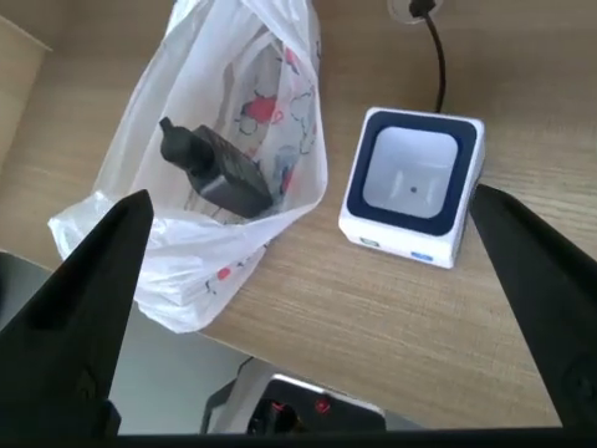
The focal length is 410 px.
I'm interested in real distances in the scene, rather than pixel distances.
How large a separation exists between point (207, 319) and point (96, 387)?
1.092 feet

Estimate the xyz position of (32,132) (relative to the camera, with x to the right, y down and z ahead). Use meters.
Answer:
(-0.418, -0.144, 0.614)

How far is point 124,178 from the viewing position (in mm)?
424

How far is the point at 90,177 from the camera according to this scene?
551 mm

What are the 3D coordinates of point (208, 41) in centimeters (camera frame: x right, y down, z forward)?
(-9.4, -19.1, 41.8)

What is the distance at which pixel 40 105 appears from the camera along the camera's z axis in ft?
2.02

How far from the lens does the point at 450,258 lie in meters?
0.33

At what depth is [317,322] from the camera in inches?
15.14

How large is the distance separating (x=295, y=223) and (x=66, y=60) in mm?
483

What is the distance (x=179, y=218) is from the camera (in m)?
0.33

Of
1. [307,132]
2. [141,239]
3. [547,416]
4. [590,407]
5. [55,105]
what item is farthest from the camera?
[55,105]

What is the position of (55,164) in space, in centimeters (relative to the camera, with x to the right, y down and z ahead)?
(-36.2, -8.8, 58.3)

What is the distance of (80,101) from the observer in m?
0.58

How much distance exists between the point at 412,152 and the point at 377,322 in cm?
15.1

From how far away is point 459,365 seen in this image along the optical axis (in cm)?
33.6

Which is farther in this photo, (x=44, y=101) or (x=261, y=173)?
(x=44, y=101)

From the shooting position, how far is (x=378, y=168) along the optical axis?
0.34 meters

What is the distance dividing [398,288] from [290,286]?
0.339 ft

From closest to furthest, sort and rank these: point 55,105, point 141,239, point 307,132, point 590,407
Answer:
1. point 590,407
2. point 141,239
3. point 307,132
4. point 55,105

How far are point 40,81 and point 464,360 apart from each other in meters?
0.71

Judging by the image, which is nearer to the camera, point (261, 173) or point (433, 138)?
point (433, 138)

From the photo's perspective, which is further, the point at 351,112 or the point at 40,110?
the point at 40,110

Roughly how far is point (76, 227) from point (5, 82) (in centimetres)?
42.9
